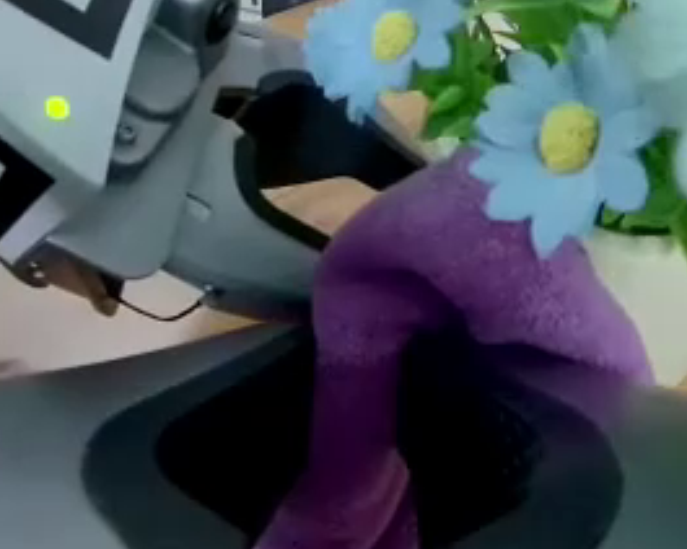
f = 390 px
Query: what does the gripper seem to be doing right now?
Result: picking up or moving a cloth
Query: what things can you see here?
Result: purple cloth, blue flowers, green leaves, grey gripper parts, black-and-white markers
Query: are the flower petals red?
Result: no, the petals are light blue.
Query: For this image, determine the depth of pixel [374, 312].
Result: about 4.1 inches
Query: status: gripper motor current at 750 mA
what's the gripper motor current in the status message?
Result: the gripper motor current is 750 mA.
Query: Camera-to-purple cloth near [434, 278] range?
Result: about 3.8 inches
Query: Estimate how far from the lens pixel [112, 348] is.
Result: about 8.0 inches
Query: How far off is the purple cloth near [434, 278] from pixel [491, 231]?
Result: about 0.7 inches
